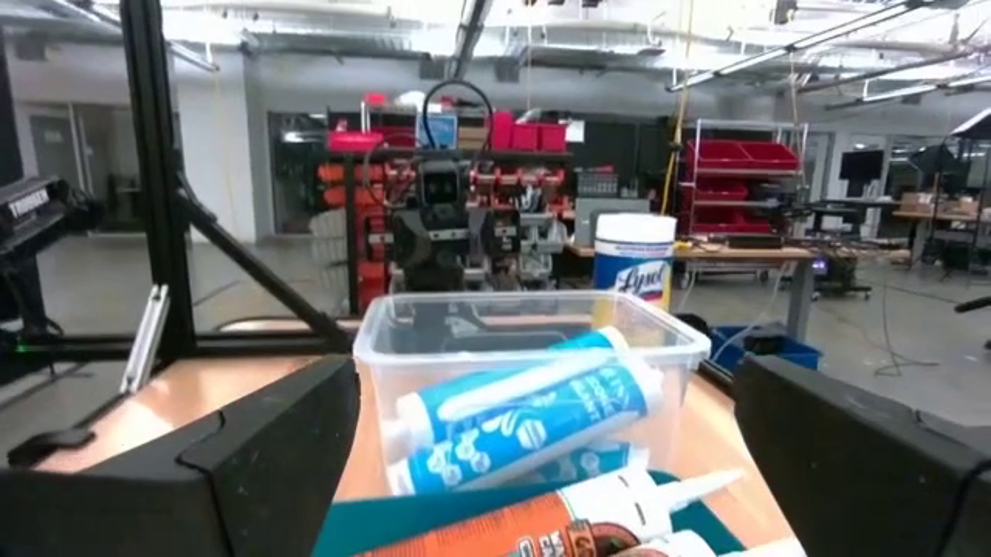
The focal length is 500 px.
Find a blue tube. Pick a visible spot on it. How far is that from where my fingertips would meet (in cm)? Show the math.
Where the fingertips would meet: at (548, 367), depth ≈ 10.9 cm
Blue tube: at (586, 407), depth ≈ 36.4 cm
Forward = object depth − fingertip depth = 36.4 − 10.9 = 25.5 cm
Right of the fingertips ≈ 5.2 cm
Down from the fingertips ≈ 7.3 cm
Straight-line distance = √(forward² + right² + down²) = √(25.5² + 5.2² + 7.3²) = 27.0 cm
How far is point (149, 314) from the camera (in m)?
0.659
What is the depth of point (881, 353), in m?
3.057
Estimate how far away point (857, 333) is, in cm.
338.0
